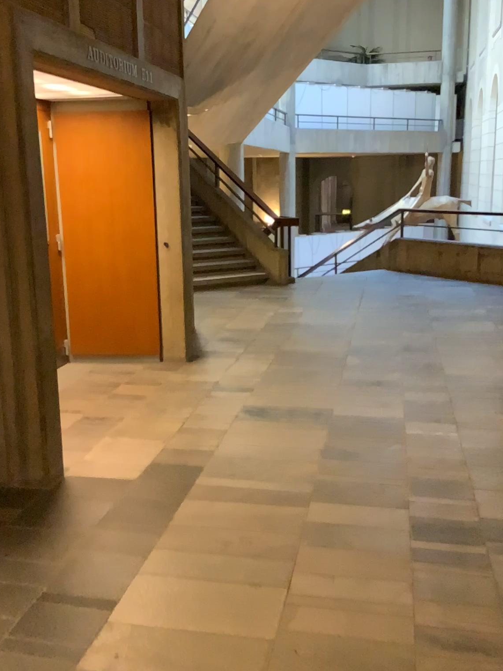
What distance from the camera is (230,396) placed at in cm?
477

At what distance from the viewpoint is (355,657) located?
225 cm

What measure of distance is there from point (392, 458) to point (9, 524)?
1.93 metres

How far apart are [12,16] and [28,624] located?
2554 millimetres

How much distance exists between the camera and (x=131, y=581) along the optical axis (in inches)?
106

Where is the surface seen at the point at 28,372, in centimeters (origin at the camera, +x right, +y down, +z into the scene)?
(-109, 18, 344)

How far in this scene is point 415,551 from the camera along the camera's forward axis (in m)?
2.86

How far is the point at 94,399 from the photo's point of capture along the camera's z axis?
4.82 m

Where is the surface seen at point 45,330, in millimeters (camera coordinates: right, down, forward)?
(-1015, -27, 3456)

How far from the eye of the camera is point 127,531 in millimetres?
3061

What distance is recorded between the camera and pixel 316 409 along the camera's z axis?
4503 millimetres

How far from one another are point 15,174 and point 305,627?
229 cm

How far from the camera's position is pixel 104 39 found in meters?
4.77

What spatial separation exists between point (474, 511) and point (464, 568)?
1.57 feet

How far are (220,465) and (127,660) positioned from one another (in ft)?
4.96

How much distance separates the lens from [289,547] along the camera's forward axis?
2.90m

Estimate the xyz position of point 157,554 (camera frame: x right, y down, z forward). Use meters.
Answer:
(-0.38, 0.89, 2.87)
